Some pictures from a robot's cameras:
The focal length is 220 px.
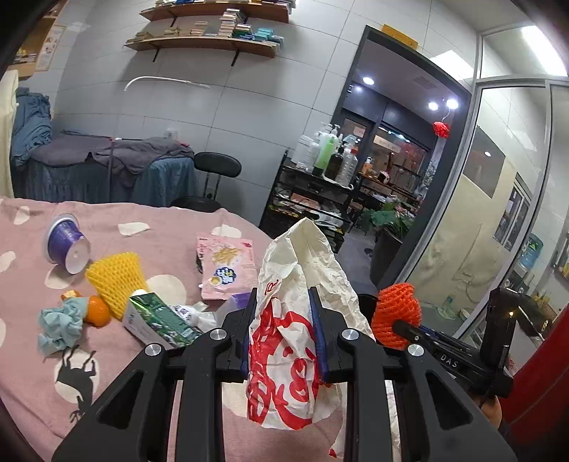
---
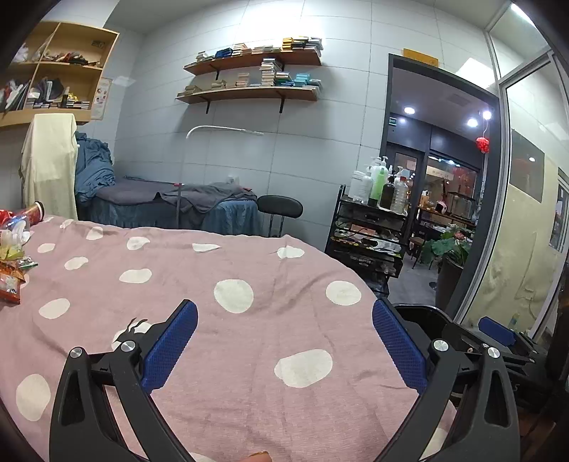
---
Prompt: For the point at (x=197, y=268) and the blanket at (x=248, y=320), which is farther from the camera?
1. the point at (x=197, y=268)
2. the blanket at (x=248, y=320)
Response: 1.

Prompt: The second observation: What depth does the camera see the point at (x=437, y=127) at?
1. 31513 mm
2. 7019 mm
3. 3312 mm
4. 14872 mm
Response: 3.

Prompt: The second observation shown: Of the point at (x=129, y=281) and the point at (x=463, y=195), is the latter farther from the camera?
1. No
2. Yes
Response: 2.

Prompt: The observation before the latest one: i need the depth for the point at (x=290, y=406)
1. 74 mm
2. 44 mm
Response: 1.

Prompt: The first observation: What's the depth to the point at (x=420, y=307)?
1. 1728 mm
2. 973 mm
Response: 1.

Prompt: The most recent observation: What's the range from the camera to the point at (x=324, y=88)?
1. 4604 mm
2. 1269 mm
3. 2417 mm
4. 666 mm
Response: 2.

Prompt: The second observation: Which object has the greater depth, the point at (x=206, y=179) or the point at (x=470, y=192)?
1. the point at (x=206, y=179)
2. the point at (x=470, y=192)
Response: 2.

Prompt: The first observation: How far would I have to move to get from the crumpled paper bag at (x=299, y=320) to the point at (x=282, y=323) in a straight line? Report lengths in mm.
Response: 8 mm.

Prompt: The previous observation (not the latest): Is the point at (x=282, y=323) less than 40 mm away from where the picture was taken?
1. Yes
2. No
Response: 2.

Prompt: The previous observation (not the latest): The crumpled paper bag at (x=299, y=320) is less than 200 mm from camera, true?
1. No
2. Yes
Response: 2.

